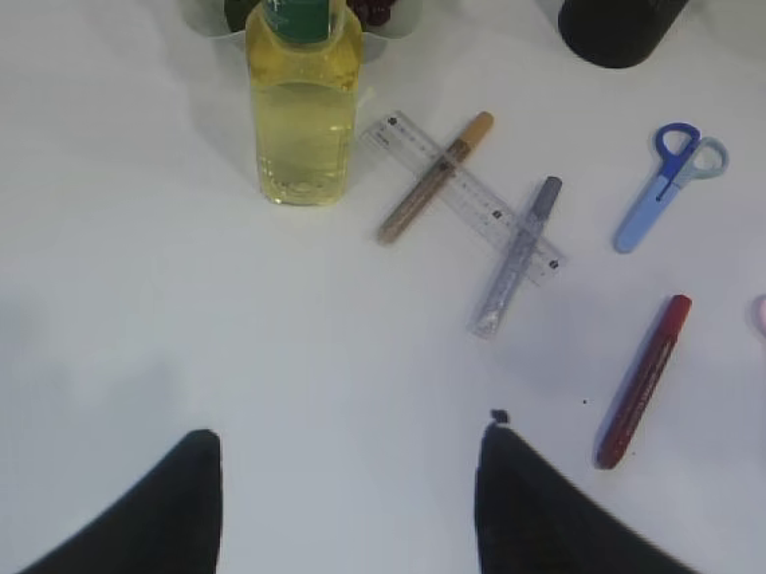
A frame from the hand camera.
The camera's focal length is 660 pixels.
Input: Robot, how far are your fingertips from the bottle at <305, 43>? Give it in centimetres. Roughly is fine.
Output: ~26cm
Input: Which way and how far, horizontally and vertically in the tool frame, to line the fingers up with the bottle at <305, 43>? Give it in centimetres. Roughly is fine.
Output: left by 2cm, then up by 7cm
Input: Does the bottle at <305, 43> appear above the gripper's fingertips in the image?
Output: yes
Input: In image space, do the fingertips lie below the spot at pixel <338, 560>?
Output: no
